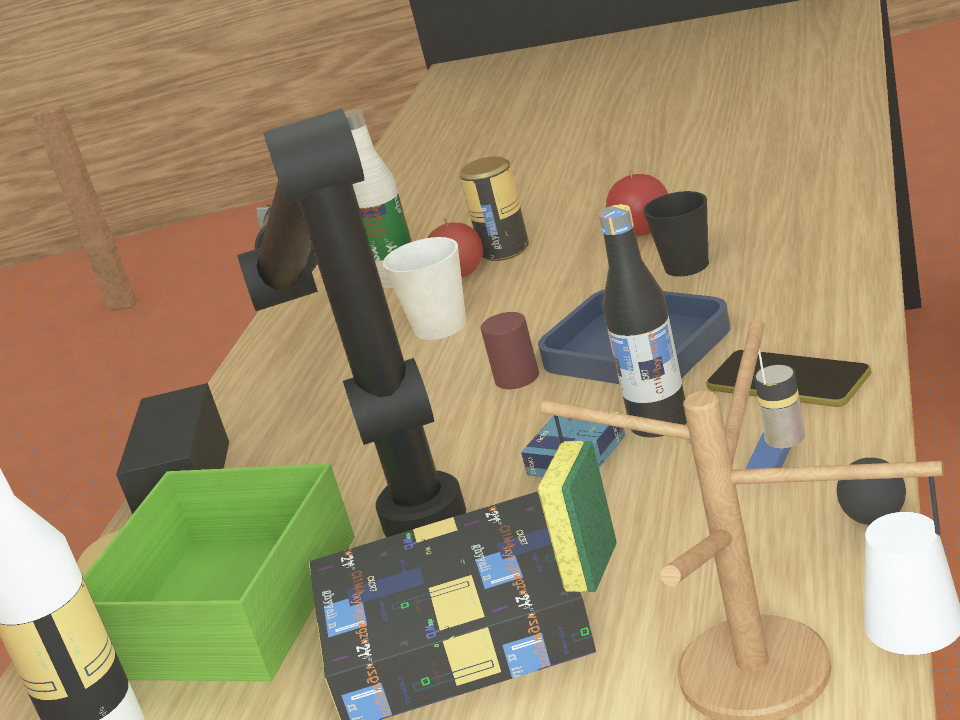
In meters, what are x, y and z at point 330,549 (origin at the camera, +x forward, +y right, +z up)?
(1.393, -0.139, -0.176)

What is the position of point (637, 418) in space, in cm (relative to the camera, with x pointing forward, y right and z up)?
(105.3, 11.1, -4.1)

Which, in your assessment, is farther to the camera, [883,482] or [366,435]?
[366,435]

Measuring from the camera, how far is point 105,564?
135.9 cm

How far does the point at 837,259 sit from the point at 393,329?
626 mm

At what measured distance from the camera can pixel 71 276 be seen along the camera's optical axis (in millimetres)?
4165

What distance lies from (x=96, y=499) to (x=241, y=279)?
0.994 m

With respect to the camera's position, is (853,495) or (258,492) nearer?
(853,495)

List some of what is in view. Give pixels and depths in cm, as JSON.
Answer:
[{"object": "phone", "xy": [811, 377], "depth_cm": 148.5}, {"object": "cup", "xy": [429, 286], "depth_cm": 173.9}]

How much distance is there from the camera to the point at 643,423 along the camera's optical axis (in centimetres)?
105.0

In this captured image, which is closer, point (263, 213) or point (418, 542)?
point (418, 542)

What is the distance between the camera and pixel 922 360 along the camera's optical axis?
2.706m

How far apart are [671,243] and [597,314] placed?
0.124 m

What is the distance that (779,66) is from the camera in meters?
2.350

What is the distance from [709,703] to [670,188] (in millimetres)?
1041

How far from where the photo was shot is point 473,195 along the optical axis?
1.902 m

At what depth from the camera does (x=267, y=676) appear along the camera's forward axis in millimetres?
1272

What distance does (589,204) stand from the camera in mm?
2038
